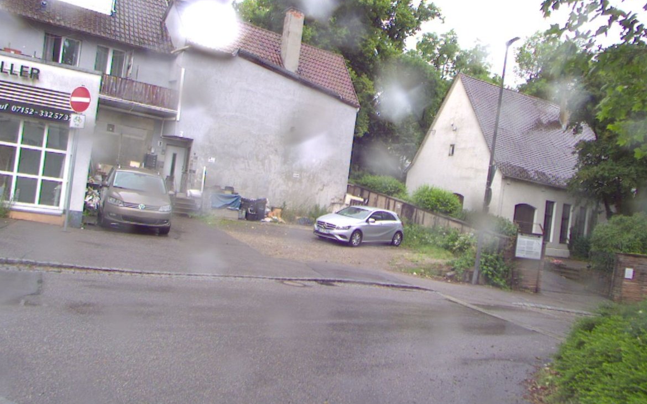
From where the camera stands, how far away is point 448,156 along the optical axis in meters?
34.2

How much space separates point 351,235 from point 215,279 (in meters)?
9.81

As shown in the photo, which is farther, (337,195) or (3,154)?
(337,195)

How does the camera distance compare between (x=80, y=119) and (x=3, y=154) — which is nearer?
(x=80, y=119)

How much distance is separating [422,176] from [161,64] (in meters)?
18.5

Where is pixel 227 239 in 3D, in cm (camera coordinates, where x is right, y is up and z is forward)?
(-295, -111, 1702)

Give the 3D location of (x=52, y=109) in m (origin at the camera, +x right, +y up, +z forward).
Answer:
(-6.38, 2.10, 13.20)

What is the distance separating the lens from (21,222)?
13.2 m

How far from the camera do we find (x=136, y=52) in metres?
24.8

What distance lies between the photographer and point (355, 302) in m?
10.2

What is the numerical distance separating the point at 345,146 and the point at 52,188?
16721 millimetres

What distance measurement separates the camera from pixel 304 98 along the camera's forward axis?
2748 cm

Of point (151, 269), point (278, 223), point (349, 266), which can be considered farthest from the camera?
point (278, 223)

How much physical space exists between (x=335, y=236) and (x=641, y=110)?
13350 mm

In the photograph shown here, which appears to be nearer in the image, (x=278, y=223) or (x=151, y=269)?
(x=151, y=269)

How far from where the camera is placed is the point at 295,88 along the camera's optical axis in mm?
27203

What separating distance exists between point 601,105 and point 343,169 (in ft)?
71.5

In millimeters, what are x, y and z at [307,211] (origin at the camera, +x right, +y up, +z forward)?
(-785, -505, 27786)

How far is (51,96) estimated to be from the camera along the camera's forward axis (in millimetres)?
14504

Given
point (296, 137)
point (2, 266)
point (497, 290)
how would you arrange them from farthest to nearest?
point (296, 137), point (497, 290), point (2, 266)

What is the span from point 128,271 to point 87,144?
5.97 m

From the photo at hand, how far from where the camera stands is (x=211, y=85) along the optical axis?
25.4 meters

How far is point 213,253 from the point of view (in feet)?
45.4
